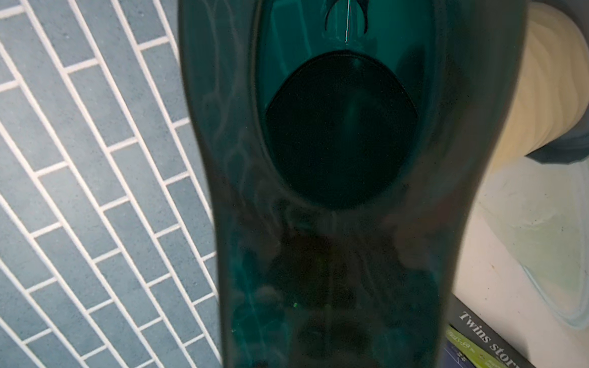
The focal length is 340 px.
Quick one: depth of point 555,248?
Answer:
Depth: 31.1 cm.
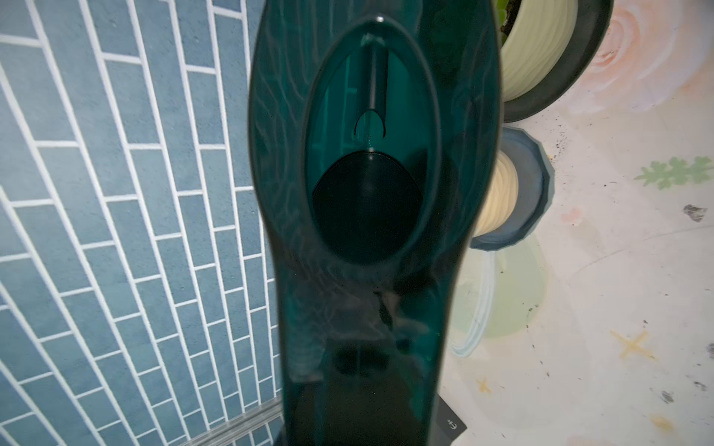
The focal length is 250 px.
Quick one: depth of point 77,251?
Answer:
Depth: 33.9 cm.
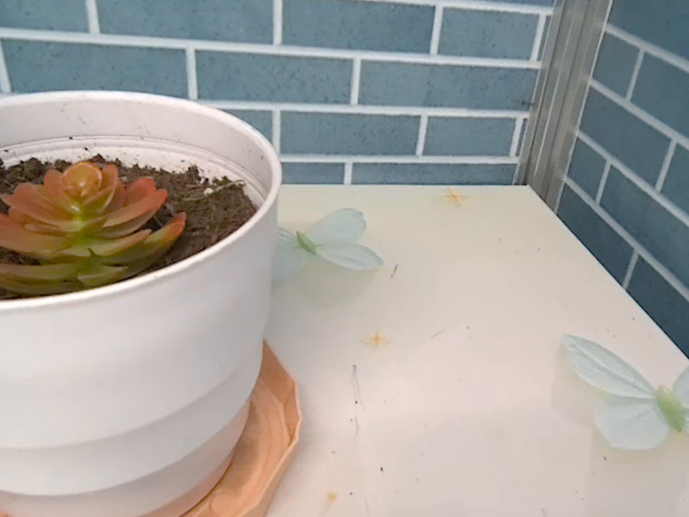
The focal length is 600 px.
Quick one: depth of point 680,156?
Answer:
Depth: 39.3 cm.
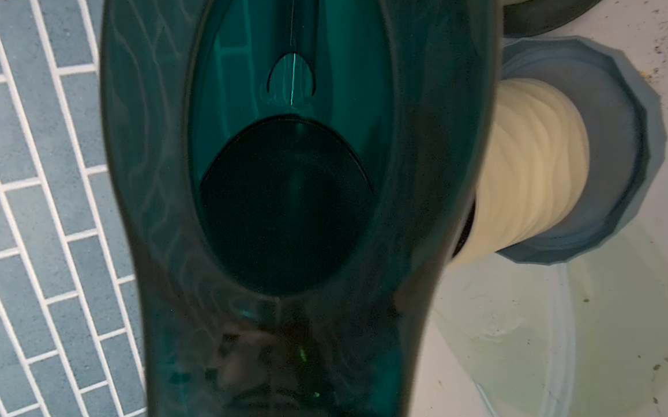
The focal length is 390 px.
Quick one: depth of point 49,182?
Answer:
Depth: 35.4 cm.
